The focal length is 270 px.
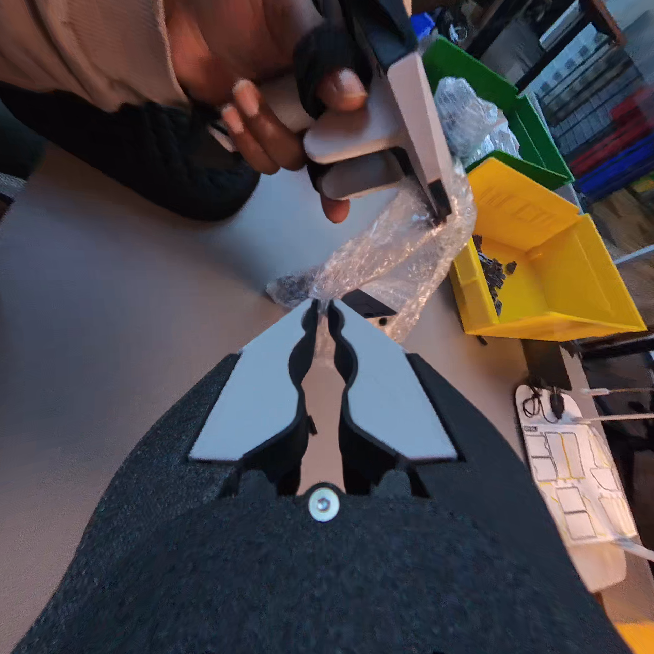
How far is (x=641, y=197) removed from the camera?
4.594 metres

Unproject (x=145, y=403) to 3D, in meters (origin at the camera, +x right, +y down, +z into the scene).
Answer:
(-0.120, 0.051, 0.182)

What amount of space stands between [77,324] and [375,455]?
0.687 ft

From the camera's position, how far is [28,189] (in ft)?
0.622

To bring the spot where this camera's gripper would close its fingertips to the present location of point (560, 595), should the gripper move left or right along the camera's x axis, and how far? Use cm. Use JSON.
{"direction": "right", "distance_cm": 3.7}

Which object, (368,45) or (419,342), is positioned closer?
(368,45)

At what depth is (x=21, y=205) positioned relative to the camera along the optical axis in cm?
18.5

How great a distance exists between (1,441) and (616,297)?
27.45 inches

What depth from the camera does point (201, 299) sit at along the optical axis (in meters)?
0.221

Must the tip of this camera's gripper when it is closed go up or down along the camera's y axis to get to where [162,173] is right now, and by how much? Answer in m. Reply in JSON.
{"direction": "up", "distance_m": 0.108}

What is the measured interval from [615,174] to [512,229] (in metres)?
4.881

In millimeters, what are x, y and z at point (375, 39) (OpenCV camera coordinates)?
(21, -122, 117)

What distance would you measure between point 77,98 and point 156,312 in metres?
0.173

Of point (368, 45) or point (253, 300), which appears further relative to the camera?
point (253, 300)

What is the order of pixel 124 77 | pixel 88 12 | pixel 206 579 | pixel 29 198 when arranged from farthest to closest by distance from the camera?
pixel 29 198, pixel 124 77, pixel 88 12, pixel 206 579

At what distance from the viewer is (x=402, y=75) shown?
0.114 meters

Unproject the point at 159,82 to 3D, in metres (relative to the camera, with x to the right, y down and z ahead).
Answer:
(-0.100, -0.147, 0.164)

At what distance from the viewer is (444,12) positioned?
2.742 meters

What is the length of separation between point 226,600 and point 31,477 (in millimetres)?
184

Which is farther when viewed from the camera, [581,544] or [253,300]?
[581,544]

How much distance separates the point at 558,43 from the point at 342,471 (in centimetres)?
375.8

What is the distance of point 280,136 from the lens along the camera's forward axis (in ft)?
0.525

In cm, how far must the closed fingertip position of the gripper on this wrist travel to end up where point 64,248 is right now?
18.8

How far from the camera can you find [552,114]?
4.248 meters

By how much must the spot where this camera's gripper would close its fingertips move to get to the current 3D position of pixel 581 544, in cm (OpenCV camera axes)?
(30.3, 27.4, 17.5)

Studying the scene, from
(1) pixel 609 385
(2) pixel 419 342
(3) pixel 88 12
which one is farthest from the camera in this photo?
(1) pixel 609 385

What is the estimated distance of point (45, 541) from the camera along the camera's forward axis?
142mm
